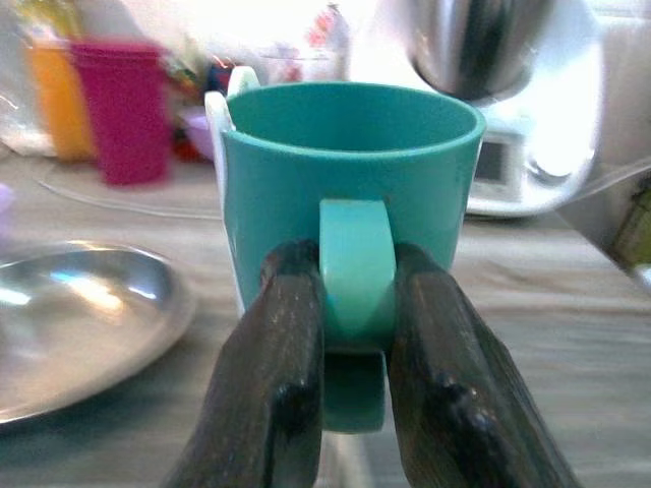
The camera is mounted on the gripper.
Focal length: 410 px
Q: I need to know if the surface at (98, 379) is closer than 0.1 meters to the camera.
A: Nope
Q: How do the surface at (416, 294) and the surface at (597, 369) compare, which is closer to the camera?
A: surface at (416, 294)
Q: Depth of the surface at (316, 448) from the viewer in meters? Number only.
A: 0.068
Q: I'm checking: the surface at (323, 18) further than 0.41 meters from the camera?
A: Yep
